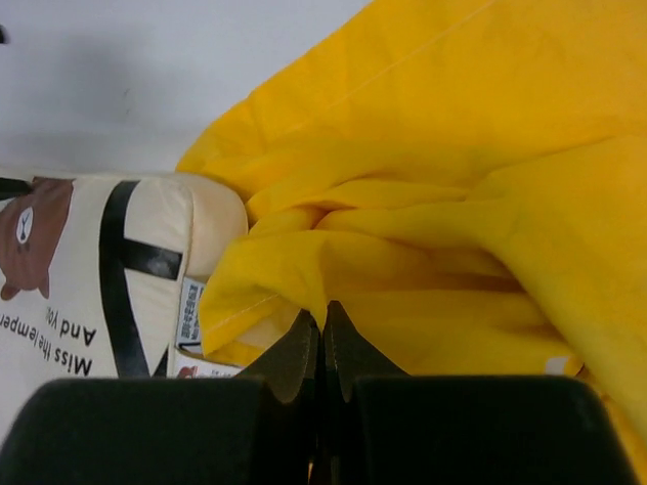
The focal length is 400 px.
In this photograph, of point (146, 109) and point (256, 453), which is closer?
point (256, 453)

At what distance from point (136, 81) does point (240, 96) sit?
114 millimetres

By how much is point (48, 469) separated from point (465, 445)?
31 mm

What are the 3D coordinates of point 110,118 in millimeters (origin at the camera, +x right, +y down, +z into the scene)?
(-186, -108, 350)

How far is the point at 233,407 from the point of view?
3.3 centimetres

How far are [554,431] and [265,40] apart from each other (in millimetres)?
293

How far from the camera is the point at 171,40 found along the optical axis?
1.038ft

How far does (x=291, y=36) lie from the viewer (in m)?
0.26

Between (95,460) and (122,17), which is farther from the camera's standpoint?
(122,17)

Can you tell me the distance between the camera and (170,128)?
12.50 inches

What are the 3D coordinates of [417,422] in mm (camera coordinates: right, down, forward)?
(7, 14, 32)

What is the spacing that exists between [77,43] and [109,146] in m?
0.11

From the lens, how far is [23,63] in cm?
41.5

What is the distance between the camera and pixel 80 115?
0.37 meters

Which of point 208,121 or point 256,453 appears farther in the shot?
point 208,121

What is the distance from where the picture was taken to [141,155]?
33.3 cm

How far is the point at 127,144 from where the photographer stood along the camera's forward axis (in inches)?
13.41
